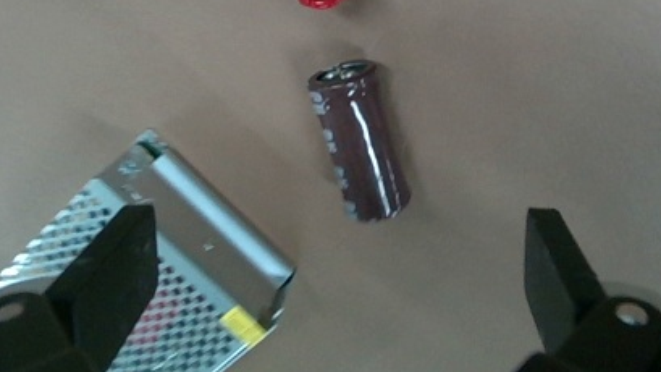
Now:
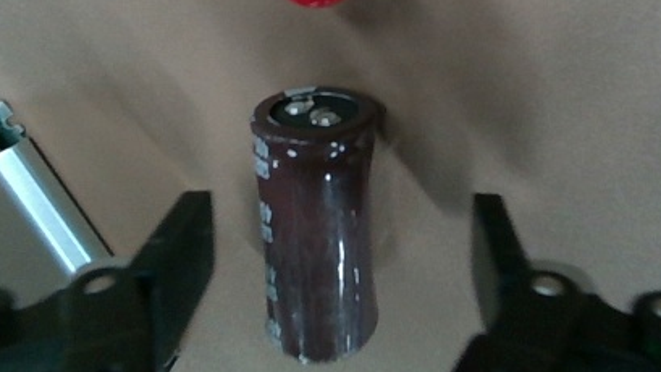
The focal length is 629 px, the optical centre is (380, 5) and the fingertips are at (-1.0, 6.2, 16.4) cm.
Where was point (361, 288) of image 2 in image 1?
[393, 169]
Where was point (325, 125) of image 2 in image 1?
[349, 76]
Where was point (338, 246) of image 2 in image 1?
[372, 143]
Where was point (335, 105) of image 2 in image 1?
[352, 68]
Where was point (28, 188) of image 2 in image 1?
[177, 177]
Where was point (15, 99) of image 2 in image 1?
[157, 125]
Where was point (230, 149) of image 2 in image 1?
[298, 117]
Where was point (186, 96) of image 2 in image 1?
[264, 92]
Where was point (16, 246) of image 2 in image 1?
[180, 210]
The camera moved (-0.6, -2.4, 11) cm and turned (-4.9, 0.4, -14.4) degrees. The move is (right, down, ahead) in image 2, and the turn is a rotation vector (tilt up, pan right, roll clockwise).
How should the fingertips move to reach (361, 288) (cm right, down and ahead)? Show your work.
Same point in image 1: (393, 169)
Lens distortion: small
Corrected for the turn = (393, 169) rotated by (4.9, -0.4, 14.4) degrees = (355, 111)
Parallax in y = 111 - 288 = -177 px
Pixels from centre = 111 - 5 = 106 px
Depth = (focal length * move down - pixels from centre * move ahead) / parallax = (629 * (-2.4) - 106 * 11) / (-177) = (-1509.6 - 1166) / (-177) = -2675.6 / (-177) = 15.1 cm
Right of the camera = (x - centre x) * depth / focal length = (361 - 380) * 15.1 / 629 = -0.5 cm
Down from the camera = (y - centre y) * depth / focal length = (288 - 5) * 15.1 / 629 = 6.8 cm
Offset = (right, down, depth) - fingertips = (-0.5, 6.8, 15.1) - (-1.0, 6.2, 16.4) = (0.5, 0.6, -1.3) cm
Between the fingers? yes
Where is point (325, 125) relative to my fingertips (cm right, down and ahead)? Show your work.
Same point in image 1: (349, 76)
Lens distortion: small
Corrected for the turn = (349, 76) rotated by (4.9, -0.4, 14.4) degrees = (335, 12)
Parallax in y = 12 - 125 = -113 px
Pixels from centre = 12 - 5 = 7 px
Depth = (focal length * move down - pixels from centre * move ahead) / parallax = (629 * (-2.4) - 7 * 11) / (-113) = (-1509.6 - 77) / (-113) = -1586.6 / (-113) = 14.0 cm
Right of the camera = (x - centre x) * depth / focal length = (325 - 380) * 14.0 / 629 = -1.2 cm
Down from the camera = (y - centre y) * depth / focal length = (125 - 5) * 14.0 / 629 = 2.7 cm
Offset = (right, down, depth) - fingertips = (-1.2, 2.7, 14.0) - (-1.0, 6.2, 16.4) = (-0.2, -3.5, -2.4) cm
Between the fingers? no
